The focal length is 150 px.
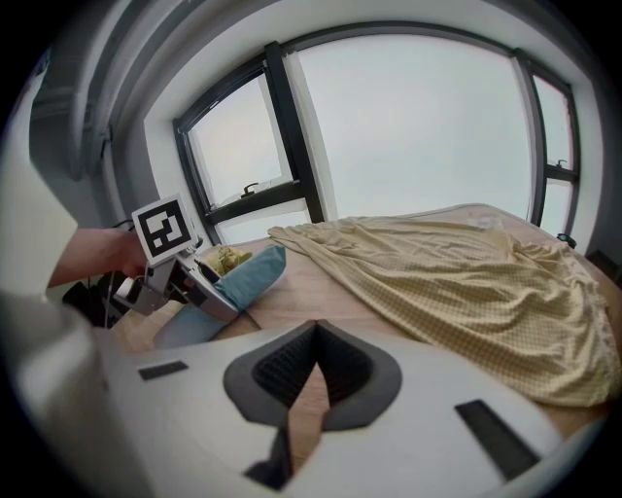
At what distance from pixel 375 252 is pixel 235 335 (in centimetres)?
28.0

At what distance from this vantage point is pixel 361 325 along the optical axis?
160 mm

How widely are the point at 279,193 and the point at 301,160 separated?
0.235 metres

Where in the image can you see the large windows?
(417, 127)

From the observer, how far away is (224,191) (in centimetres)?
97.4

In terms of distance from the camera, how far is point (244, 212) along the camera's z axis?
0.961m

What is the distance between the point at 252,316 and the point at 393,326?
0.670 ft

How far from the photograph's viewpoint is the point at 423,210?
0.727 metres

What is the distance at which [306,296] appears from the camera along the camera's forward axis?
9.12 inches

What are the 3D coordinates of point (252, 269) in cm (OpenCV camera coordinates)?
(-10.1, 3.9, 22.9)

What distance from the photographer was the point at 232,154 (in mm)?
829

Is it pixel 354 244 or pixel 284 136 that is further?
pixel 284 136

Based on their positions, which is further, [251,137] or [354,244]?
[251,137]

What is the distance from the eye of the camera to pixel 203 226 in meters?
1.007

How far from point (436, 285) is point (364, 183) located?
722mm

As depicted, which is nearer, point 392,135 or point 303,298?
point 303,298

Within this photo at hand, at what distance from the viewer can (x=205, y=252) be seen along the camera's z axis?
712 mm

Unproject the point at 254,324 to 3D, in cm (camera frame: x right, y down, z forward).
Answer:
(-9.1, 11.9, 20.0)
